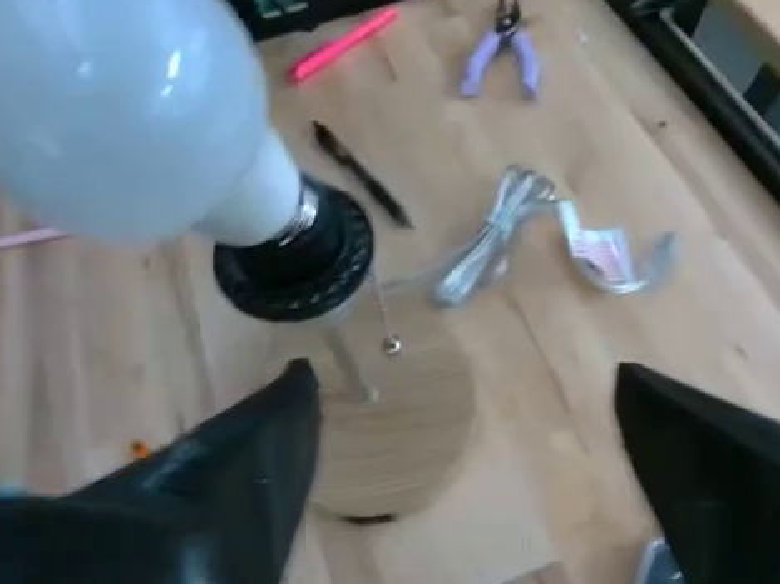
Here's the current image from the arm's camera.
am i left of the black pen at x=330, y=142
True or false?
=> false
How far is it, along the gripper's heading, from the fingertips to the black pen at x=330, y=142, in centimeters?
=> ~34 cm
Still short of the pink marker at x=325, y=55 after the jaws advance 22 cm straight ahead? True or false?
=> true
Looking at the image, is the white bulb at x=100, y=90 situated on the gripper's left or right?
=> left
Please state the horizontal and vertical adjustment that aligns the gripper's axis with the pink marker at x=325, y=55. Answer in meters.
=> left: 0.09 m, then up: 0.08 m
